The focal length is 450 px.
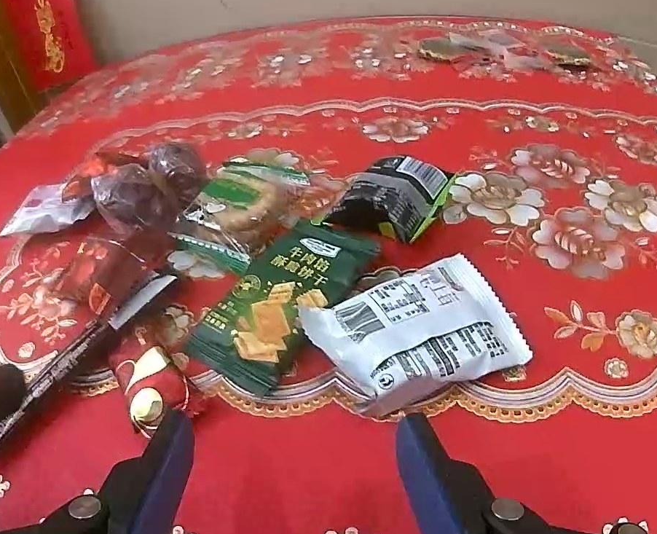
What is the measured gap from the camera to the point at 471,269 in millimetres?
197

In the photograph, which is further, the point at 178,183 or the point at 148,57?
the point at 148,57

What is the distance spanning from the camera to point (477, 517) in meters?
0.07

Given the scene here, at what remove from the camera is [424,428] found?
4.08 inches

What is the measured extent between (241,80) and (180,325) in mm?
322

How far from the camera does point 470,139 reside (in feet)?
0.98

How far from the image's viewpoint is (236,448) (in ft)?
0.53

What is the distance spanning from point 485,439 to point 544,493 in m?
0.03

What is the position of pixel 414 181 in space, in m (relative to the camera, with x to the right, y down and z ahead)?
(0.043, -0.043, 0.220)

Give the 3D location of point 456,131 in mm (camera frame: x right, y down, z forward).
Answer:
(93, -100, 308)

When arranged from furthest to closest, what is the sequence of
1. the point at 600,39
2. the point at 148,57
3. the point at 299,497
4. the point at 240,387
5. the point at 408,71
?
the point at 148,57, the point at 600,39, the point at 408,71, the point at 240,387, the point at 299,497

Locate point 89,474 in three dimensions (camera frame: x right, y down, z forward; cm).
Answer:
(-10.0, 8.6, 15.4)

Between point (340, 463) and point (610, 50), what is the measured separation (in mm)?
583

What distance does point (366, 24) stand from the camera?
0.54m

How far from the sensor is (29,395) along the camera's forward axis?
0.17 m

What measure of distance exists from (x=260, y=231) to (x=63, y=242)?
15.5 centimetres

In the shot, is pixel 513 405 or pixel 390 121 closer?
pixel 513 405

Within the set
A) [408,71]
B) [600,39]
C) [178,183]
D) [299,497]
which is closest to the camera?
[299,497]

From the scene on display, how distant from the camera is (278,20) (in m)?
0.60

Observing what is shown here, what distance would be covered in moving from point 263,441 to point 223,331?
5.4 centimetres

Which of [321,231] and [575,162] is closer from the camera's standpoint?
[321,231]

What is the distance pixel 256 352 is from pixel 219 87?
346 millimetres

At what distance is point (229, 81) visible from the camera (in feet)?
1.44
